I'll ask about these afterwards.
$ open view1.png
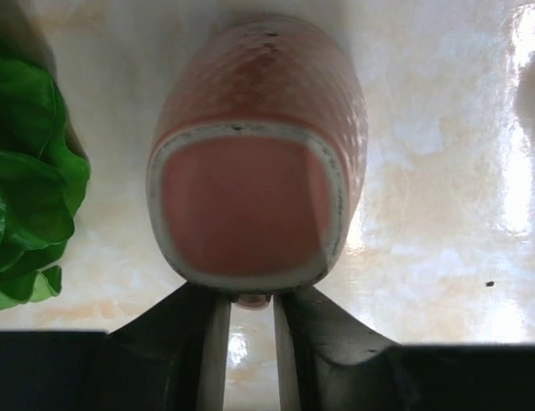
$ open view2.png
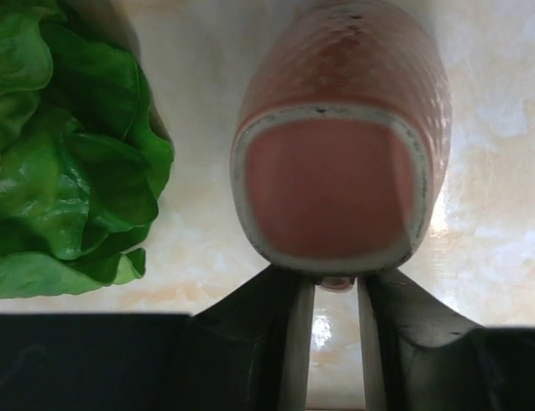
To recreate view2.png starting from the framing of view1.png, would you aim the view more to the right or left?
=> Left
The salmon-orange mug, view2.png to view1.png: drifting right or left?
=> Left
